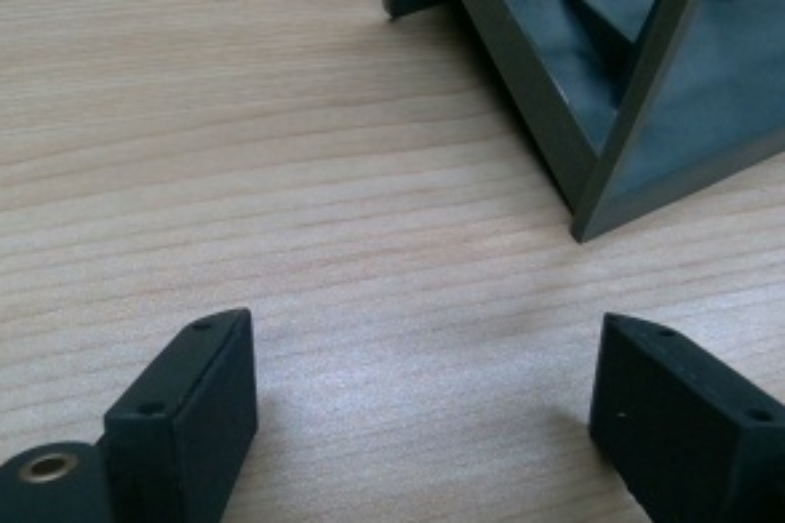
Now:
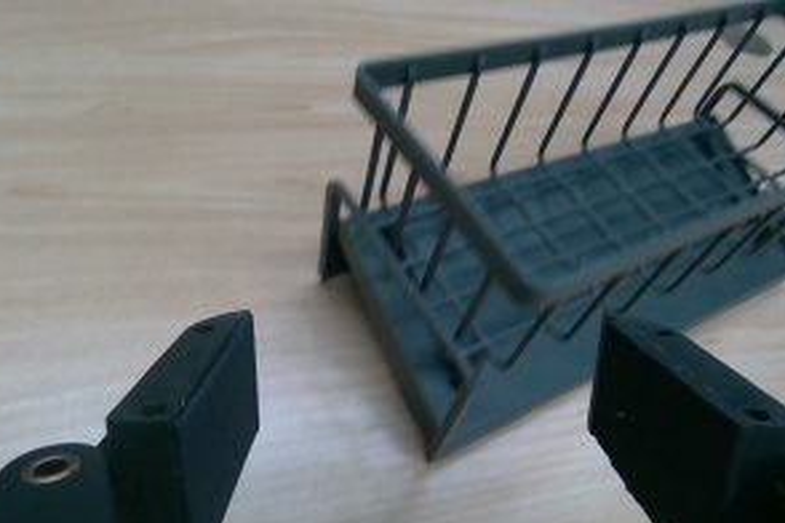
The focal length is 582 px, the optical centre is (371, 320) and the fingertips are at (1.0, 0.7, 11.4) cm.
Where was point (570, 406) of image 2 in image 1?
out of view
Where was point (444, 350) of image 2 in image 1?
[604, 37]
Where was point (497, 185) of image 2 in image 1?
out of view
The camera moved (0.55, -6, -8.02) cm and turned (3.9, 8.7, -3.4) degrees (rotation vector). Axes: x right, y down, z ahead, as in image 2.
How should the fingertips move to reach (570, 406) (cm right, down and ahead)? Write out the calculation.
In image 1: out of view, so can't triangulate
Depth ~ 24.2 cm
Right of the camera = (x - centre x) * depth / focal length = (570 - 371) * 24.2 / 582 = 8.3 cm
Down from the camera = (y - centre y) * depth / focal length = (406 - 320) * 24.2 / 582 = 3.6 cm
Offset = (right, down, depth) - fingertips = (8.3, 3.6, 24.2) - (1.0, 0.7, 11.4) = (7.3, 2.9, 12.8) cm
Between the fingers? no
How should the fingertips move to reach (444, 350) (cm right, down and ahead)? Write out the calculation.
In image 1: (604, 37)
Lens distortion: small
With the camera's turn undone = (604, 37) rotated by (-3.9, -8.7, 3.4) degrees = (515, 107)
Disparity in y = 107 - 350 = -243 px
Pixels from centre = 107 - 320 = -213 px
Depth = (focal length * move down - pixels from centre * move ahead) / disparity = (582 * (-6) - (-213) * (-8.02)) / (-243) = (-3492 - 1708.26) / (-243) = -5200.26 / (-243) = 21.4 cm
Right of the camera = (x - centre x) * depth / focal length = (444 - 371) * 21.4 / 582 = 2.7 cm
Down from the camera = (y - centre y) * depth / focal length = (350 - 320) * 21.4 / 582 = 1.1 cm
Offset = (right, down, depth) - fingertips = (2.7, 1.1, 21.4) - (1.0, 0.7, 11.4) = (1.7, 0.4, 10.0) cm
Between the fingers? no
